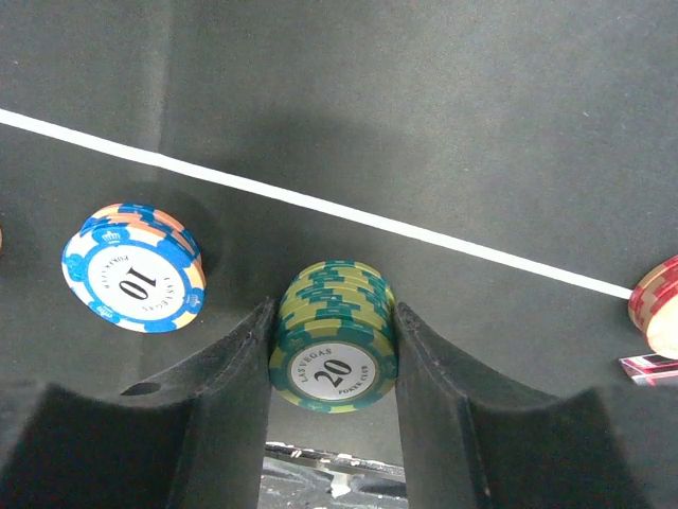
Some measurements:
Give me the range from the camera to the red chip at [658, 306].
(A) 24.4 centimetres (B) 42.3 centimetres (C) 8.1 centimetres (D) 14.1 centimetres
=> D
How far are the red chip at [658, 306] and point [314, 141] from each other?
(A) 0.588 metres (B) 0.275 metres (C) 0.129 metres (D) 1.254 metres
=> C
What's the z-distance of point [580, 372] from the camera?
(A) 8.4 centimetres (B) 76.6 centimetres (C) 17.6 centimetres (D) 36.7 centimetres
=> C
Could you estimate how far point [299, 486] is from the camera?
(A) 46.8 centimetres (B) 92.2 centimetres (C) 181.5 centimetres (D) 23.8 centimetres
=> D
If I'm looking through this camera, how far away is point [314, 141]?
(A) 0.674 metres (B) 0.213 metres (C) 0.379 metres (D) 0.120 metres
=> D
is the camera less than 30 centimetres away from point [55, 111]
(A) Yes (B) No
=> A
